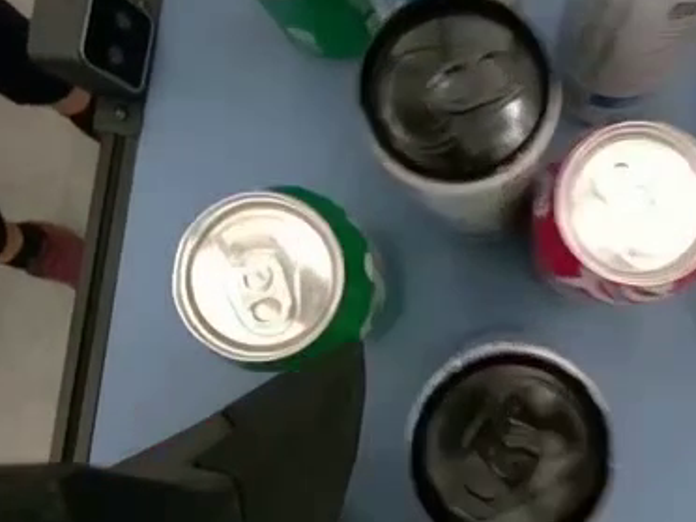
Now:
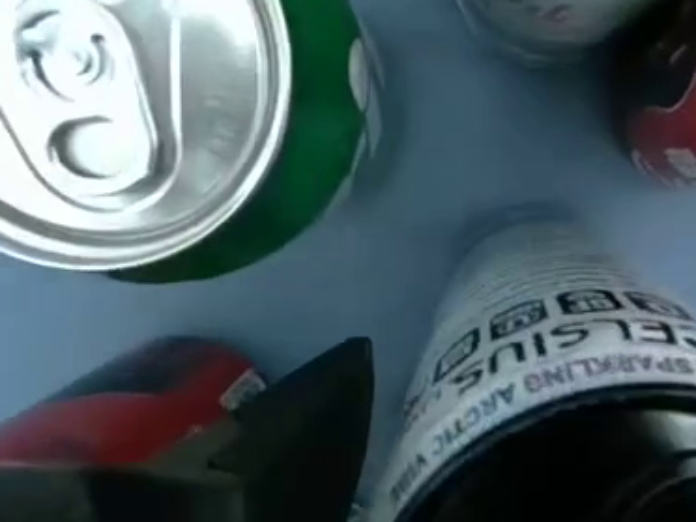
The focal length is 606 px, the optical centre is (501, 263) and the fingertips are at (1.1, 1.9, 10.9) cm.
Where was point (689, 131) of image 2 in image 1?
[545, 268]
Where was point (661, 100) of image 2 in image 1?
[535, 254]
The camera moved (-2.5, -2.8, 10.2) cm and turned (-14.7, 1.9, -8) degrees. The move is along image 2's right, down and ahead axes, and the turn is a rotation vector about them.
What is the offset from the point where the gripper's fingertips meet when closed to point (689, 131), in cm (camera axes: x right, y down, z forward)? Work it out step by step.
In image 1: (545, 268)
Lens distortion: small
With the camera's turn undone = (545, 268) rotated by (14.7, -1.9, 8) degrees = (536, 115)
Disparity in x = 536 - 689 = -153 px
Pixels from centre = 536 - 501 = 35 px
Depth = (focal length × move right - pixels from centre × move ahead) / disparity = (606 × (-2.5) - 35 × 10.2) / (-153) = (-1515 - 357) / (-153) = -1872 / (-153) = 12.2 cm
Right of the camera = (x - centre x) × depth / focal length = (689 - 501) × 12.2 / 606 = 3.8 cm
Down from the camera = (y - centre y) × depth / focal length = (131 - 263) × 12.2 / 606 = -2.7 cm
Offset = (right, down, depth) - fingertips = (3.8, -2.7, 12.2) - (1.1, 1.9, 10.9) = (2.7, -4.6, 1.3) cm
Is that point where the fingertips would close? no
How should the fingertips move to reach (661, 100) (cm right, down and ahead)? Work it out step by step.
In image 1: (535, 254)
Lens distortion: small
With the camera's turn undone = (535, 254) rotated by (14.7, -1.9, 8) degrees = (528, 99)
Disparity in x = 528 - 661 = -133 px
Pixels from centre = 528 - 501 = 27 px
Depth = (focal length × move right - pixels from centre × move ahead) / disparity = (606 × (-2.5) - 27 × 10.2) / (-133) = (-1515 - 275.4) / (-133) = -1790.4 / (-133) = 13.5 cm
Right of the camera = (x - centre x) × depth / focal length = (661 - 501) × 13.5 / 606 = 3.6 cm
Down from the camera = (y - centre y) × depth / focal length = (100 - 263) × 13.5 / 606 = -3.6 cm
Offset = (right, down, depth) - fingertips = (3.6, -3.6, 13.5) - (1.1, 1.9, 10.9) = (2.5, -5.5, 2.6) cm
Is that point where the fingertips would close? no
